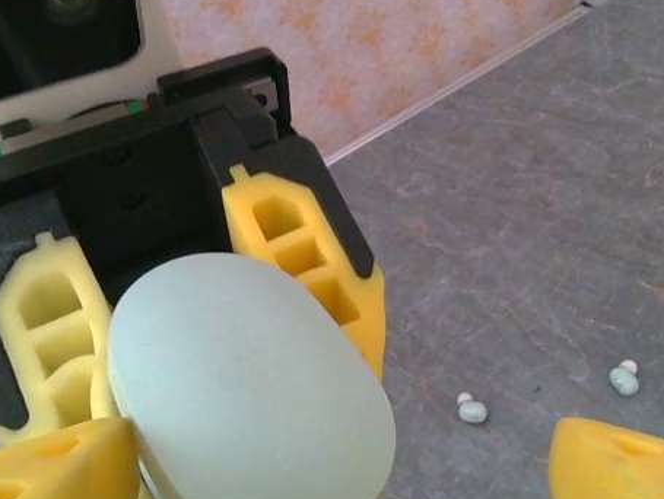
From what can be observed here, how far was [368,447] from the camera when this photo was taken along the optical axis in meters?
0.094

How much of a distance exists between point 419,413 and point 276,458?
15.88 inches

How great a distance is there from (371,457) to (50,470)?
0.047m

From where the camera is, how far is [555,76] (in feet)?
2.200

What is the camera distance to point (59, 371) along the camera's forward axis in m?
0.110

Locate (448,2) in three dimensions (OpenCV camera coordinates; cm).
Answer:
(15.6, -33.0, 74.6)

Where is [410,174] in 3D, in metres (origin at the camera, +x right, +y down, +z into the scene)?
(0.092, -0.087, 0.659)

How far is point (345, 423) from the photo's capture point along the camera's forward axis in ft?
0.310

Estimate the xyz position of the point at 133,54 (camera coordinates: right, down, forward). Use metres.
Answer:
(-0.040, -0.039, 0.115)

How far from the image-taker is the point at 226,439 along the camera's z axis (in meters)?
0.090

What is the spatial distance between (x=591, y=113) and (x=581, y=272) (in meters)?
0.214

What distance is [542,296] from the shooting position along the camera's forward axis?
1.623 feet

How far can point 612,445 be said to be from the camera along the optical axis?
7.9 centimetres

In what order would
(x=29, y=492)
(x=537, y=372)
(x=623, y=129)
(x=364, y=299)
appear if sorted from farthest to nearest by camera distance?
1. (x=623, y=129)
2. (x=537, y=372)
3. (x=364, y=299)
4. (x=29, y=492)

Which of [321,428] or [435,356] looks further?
[435,356]

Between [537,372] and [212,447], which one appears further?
[537,372]

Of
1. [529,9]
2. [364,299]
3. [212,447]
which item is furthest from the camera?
[529,9]

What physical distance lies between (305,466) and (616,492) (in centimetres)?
4.4

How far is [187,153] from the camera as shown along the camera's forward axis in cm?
14.7

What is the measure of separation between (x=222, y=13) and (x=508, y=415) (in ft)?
1.722

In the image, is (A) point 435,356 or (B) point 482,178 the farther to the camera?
(B) point 482,178

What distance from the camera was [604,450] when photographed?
77 mm

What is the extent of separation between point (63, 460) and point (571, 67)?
719 mm
